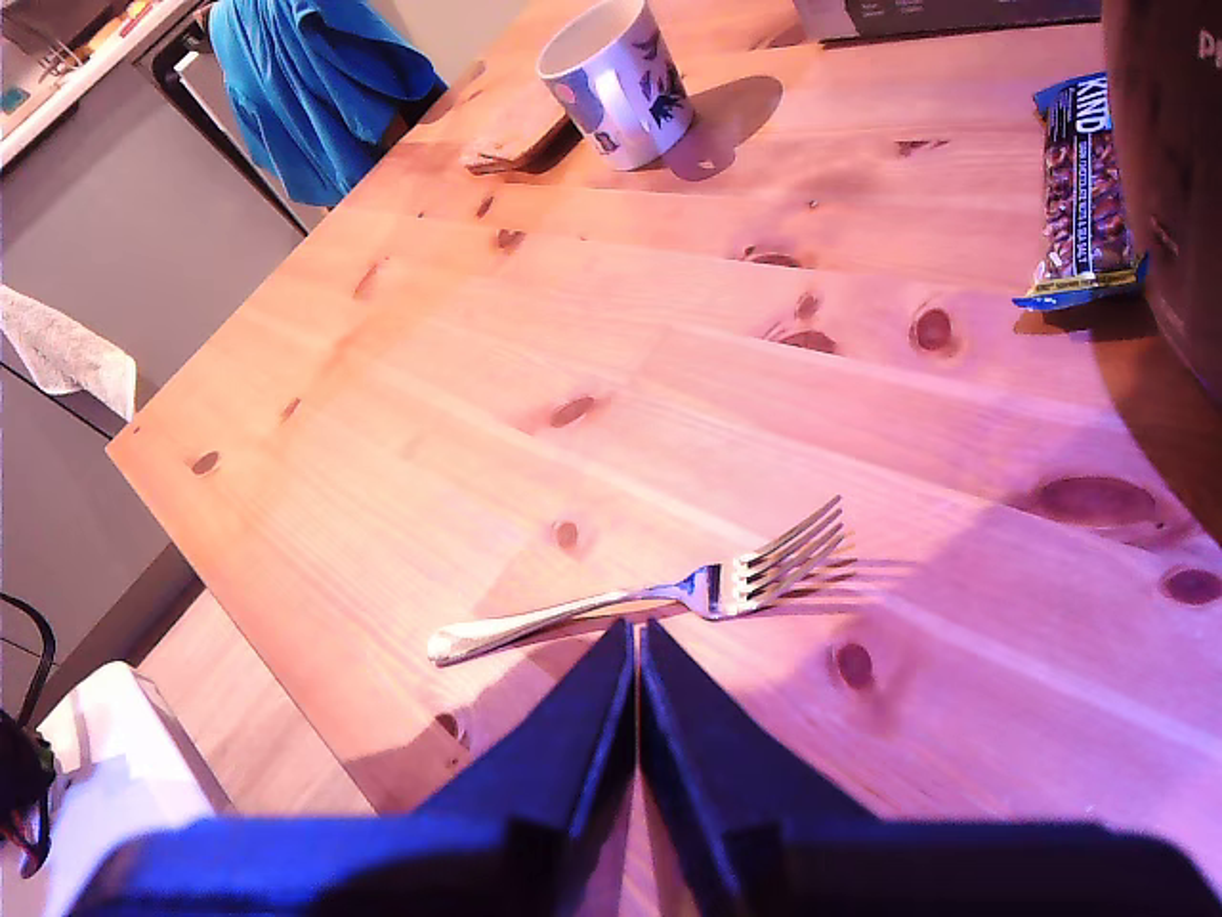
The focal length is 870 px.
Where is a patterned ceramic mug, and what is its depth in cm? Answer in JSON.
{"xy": [615, 79], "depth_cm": 54.8}
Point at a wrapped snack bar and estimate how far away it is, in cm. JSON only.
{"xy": [1087, 191], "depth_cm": 36.0}
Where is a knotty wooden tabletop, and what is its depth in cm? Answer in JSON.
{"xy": [480, 325], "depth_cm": 58.8}
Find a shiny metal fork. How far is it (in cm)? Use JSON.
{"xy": [650, 595], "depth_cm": 36.7}
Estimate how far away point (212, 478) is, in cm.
65.5
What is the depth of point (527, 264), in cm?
60.6
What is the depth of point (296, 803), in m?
1.52
